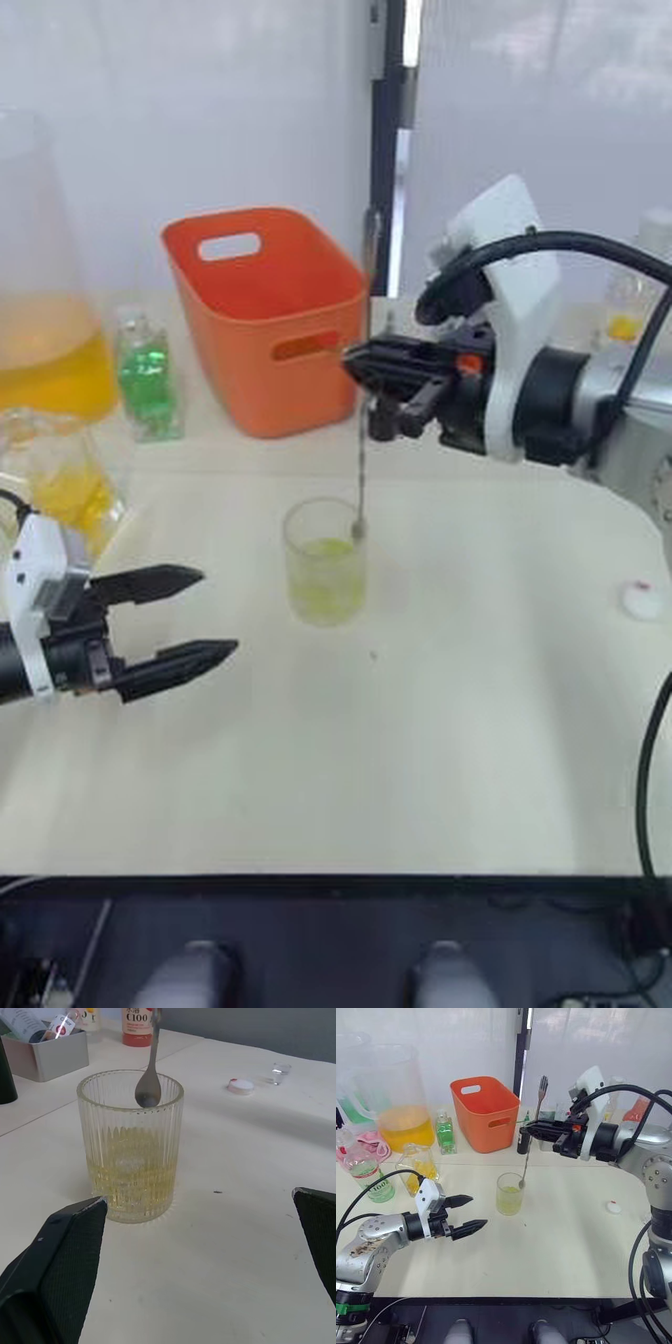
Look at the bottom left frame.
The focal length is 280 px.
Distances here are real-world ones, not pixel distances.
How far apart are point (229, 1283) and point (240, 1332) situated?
0.100ft

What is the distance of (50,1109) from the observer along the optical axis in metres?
0.354

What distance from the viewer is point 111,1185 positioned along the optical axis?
0.614 feet

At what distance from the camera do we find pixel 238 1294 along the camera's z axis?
173 millimetres

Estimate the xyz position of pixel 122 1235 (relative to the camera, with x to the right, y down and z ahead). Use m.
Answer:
(-0.033, 0.044, 0.209)

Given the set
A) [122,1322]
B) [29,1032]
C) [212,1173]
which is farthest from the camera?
[29,1032]

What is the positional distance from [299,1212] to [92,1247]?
74 mm

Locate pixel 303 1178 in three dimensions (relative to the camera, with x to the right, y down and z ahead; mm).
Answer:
(133, 2, 269)

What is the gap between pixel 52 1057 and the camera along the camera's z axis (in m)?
0.405

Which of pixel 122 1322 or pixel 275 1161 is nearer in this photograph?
pixel 122 1322

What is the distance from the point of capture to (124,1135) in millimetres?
166

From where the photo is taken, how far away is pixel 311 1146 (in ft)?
1.044

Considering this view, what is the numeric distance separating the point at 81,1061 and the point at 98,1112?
35.1cm

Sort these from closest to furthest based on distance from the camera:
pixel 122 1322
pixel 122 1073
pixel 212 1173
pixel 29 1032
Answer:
1. pixel 122 1322
2. pixel 122 1073
3. pixel 212 1173
4. pixel 29 1032

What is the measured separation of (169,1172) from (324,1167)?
18.2 centimetres

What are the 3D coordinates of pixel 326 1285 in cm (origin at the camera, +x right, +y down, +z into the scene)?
(4.7, 3.2, 8.0)

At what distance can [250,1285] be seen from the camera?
0.585 feet

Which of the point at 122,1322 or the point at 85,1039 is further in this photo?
the point at 85,1039

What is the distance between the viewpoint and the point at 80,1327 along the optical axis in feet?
0.243

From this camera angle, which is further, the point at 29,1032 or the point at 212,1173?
the point at 29,1032

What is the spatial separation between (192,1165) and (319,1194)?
18.9cm

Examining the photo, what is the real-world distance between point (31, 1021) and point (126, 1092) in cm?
34.5

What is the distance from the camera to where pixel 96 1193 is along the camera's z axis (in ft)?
0.665
